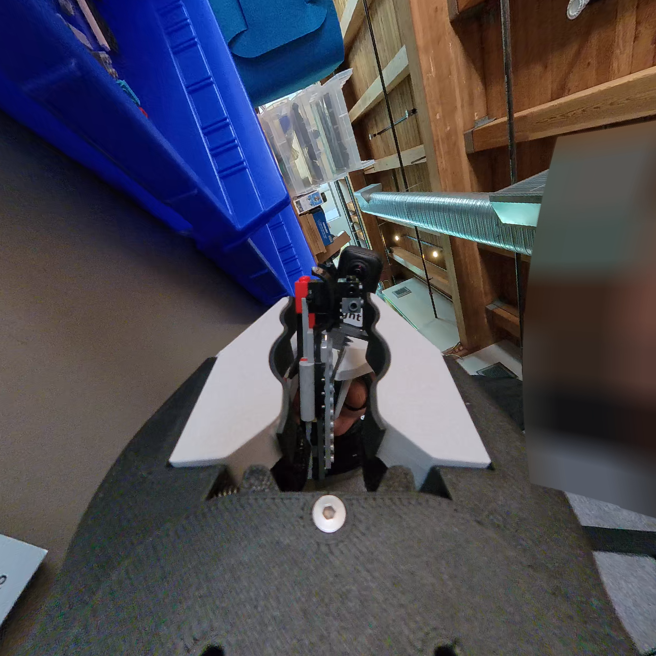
Operator: What's the z-distance of the lego assembly @ (316, 372) from the camera?
Robot: 139 mm
Operator: What's the z-distance of the counter @ (106, 301) from the camera?
Robot: 137 mm
Operator: What's the z-distance of pixel (93, 123) from the camera?
Robot: 120 mm
Operator: What's the z-distance of pixel (46, 83) from the camera?
Robot: 102 mm
Operator: What's the z-distance of pixel (201, 63) from the camera?
Robot: 258 mm
Operator: What's the z-distance of pixel (448, 419) from the camera?
Robot: 72 mm
Operator: So how far away from us is pixel (379, 43) in this picture?
Robot: 4676 mm
Operator: What is the depth value of pixel (65, 515)?
Robot: 86 mm
